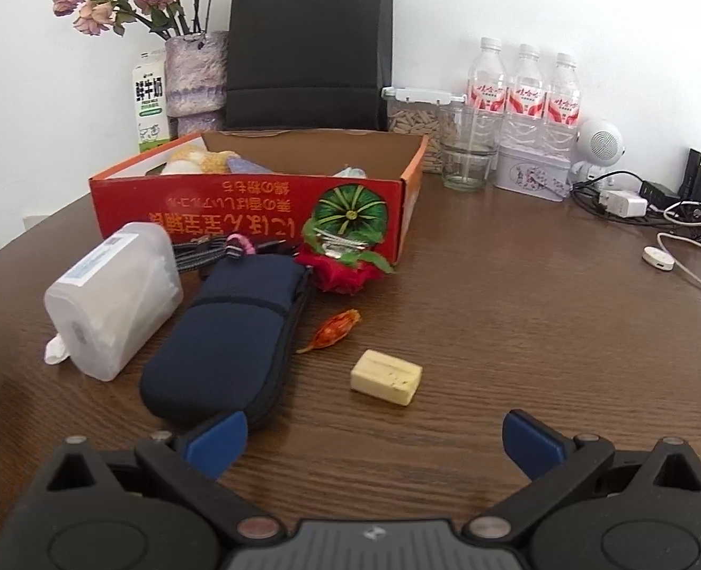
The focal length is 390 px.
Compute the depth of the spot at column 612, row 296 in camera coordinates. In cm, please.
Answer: 28.3
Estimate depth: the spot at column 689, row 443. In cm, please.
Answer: 15.0
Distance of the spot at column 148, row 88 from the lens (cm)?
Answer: 60.6
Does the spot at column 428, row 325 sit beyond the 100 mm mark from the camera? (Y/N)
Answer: Y
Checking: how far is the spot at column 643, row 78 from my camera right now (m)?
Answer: 0.467
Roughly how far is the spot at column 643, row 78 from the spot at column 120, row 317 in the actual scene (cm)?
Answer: 78.1
